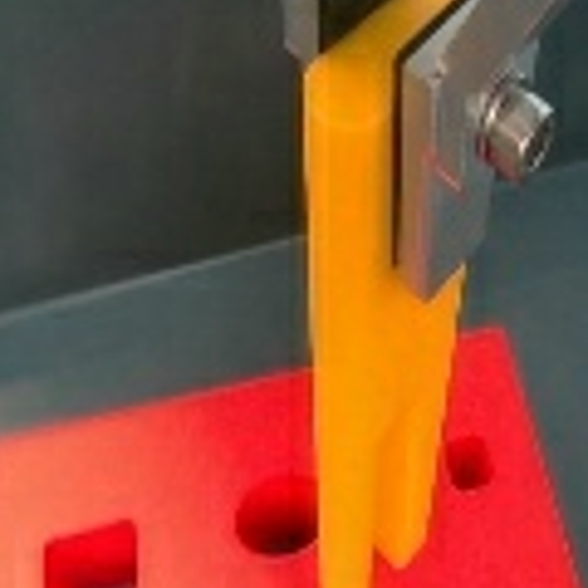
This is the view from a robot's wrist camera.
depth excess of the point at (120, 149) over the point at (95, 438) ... 6 centimetres
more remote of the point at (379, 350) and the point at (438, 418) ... the point at (438, 418)
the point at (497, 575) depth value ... 29 centimetres
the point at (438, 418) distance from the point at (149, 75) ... 22 centimetres
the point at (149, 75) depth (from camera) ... 37 centimetres
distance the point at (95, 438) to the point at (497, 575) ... 17 centimetres
